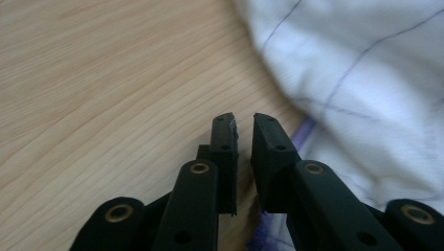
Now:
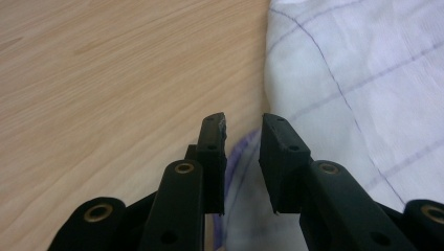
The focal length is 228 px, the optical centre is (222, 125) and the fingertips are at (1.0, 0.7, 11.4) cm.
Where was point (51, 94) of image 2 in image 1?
[35, 54]
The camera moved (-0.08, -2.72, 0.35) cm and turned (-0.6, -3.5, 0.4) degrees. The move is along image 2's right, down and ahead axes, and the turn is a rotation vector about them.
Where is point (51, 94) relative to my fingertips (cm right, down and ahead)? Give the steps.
Same point in image 1: (35, 54)
Lens distortion: small
With the camera's turn undone = (35, 54) rotated by (0.6, 3.5, -0.4) degrees = (56, 56)
Shift in y = 56 - 94 = -38 px
Pixels from centre = 56 - 125 = -69 px
Depth = (focal length * move down - pixels from centre * move ahead) / shift = (228 * (-2.72) - (-69) * 0.35) / (-38) = (-620.16 - (-24.15)) / (-38) = -596.01 / (-38) = 15.7 cm
Right of the camera = (x - centre x) * depth / focal length = (51 - 222) * 15.7 / 228 = -11.8 cm
Down from the camera = (y - centre y) * depth / focal length = (94 - 125) * 15.7 / 228 = -2.1 cm
Offset = (right, down, depth) - fingertips = (-11.8, -2.1, 15.7) - (1.0, 0.7, 11.4) = (-12.8, -2.8, 4.3) cm
Is that point where the fingertips would close? no
